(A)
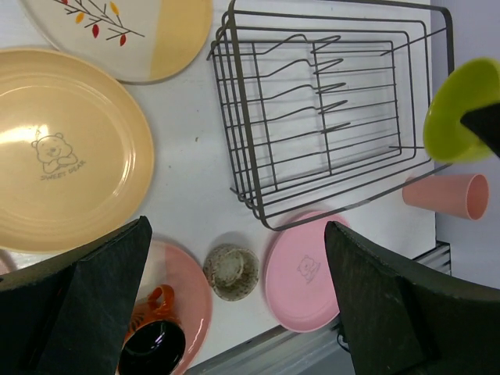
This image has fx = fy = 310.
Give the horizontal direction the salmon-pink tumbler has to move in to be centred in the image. Left
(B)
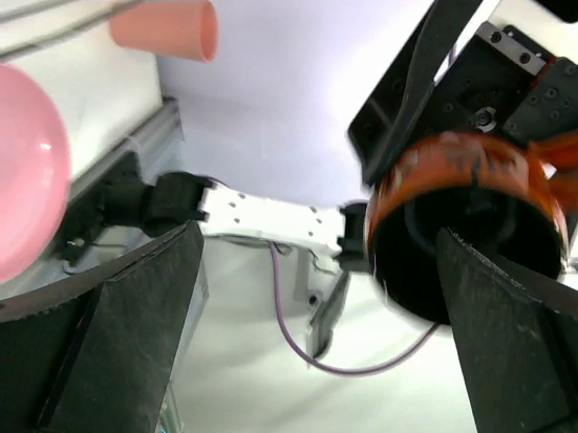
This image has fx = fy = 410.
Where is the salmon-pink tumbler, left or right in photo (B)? Left
